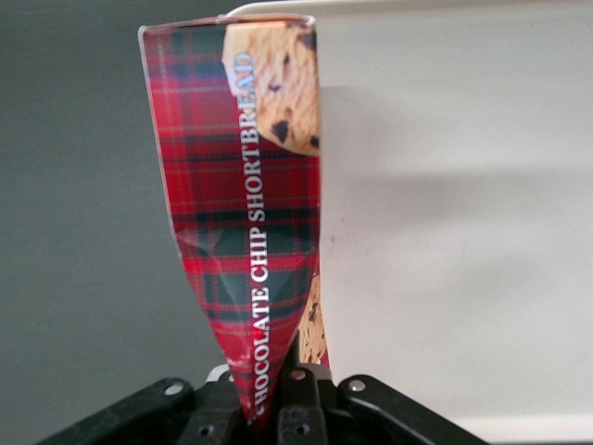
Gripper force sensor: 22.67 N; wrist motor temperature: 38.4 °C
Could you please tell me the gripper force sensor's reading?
It reads 22.67 N.
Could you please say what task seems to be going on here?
The gripper seems to be picking up or moving a box of shortbread beside a white bin.
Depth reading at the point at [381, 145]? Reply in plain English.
Estimated at 0.219 metres.
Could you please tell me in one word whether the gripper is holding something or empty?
Holding
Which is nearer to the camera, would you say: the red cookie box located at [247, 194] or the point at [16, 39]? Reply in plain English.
The red cookie box located at [247, 194], it seems.
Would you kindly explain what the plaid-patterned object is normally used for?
It is normally used for packaging and storing shortbread cookies.
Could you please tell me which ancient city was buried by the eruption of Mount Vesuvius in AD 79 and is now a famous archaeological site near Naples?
The city was Pompeii, which was buried along with nearby towns such as Herculaneum.
